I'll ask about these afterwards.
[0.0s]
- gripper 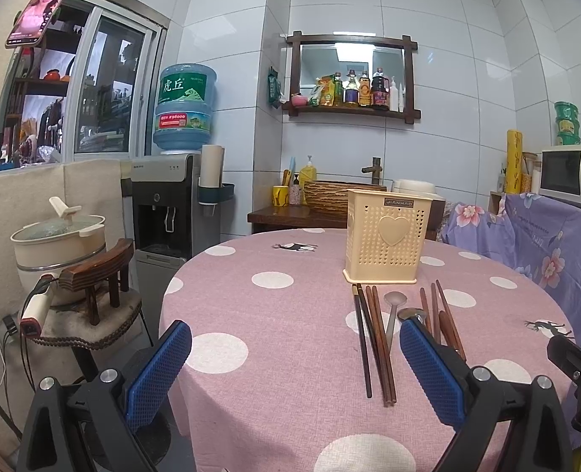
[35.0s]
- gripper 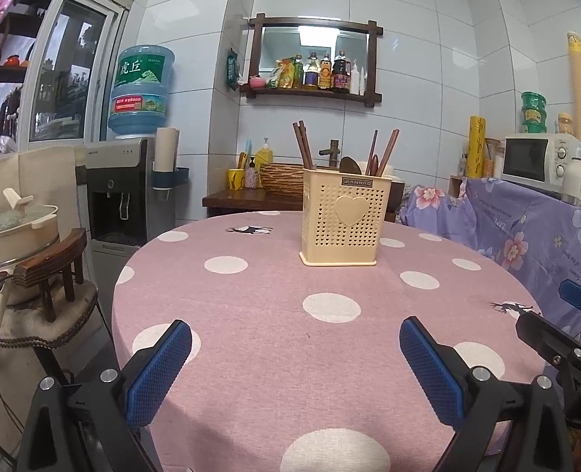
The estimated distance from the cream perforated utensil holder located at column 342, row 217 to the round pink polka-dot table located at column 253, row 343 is 24.8 centimeters.
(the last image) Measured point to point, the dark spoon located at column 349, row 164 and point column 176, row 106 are 95.7 centimeters apart.
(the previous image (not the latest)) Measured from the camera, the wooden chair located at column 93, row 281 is 37.9 centimeters away.
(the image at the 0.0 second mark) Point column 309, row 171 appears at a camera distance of 139.3 centimeters.
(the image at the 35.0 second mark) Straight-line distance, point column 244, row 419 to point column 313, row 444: 5.2 centimeters.
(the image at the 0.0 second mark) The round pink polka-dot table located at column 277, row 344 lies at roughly 26.4 centimeters from the camera.
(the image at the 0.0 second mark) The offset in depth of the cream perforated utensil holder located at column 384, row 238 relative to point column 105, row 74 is -40.6 centimeters.
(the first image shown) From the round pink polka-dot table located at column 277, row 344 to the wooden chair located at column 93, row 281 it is 37.8 centimeters.
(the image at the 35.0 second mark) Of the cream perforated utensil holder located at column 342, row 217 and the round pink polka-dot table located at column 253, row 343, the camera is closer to the round pink polka-dot table.
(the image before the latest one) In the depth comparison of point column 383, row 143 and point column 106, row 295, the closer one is point column 106, row 295.
